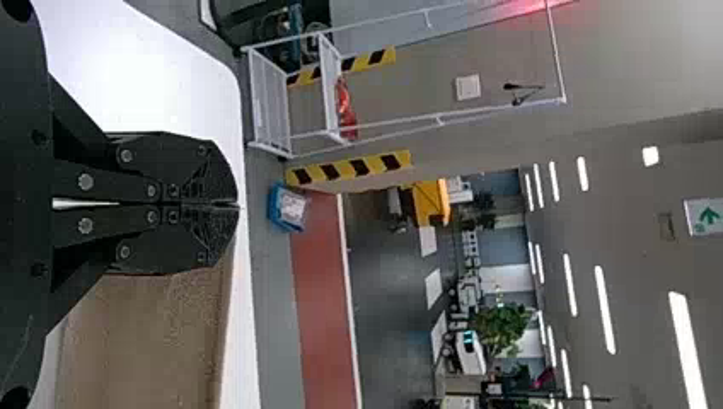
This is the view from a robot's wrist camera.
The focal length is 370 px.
Question: Of pixel 659,263 and pixel 123,60, which lies nearer to the camera?
Answer: Pixel 123,60.

Question: Of pixel 715,172 and pixel 370,147, which lies nearer to the camera?
Answer: Pixel 370,147.

Question: Of pixel 382,372 and pixel 341,118, which lies nearer to the camera?
Answer: Pixel 341,118.

Question: what is distance of pixel 340,287 to the camera
Answer: 9.9 feet.

Question: If you measured straight from pixel 370,147 to pixel 341,118 with a ruler, what would you get?
Answer: 0.9 feet.

Question: How far from pixel 659,263 is pixel 340,287?
Answer: 10.3 feet.

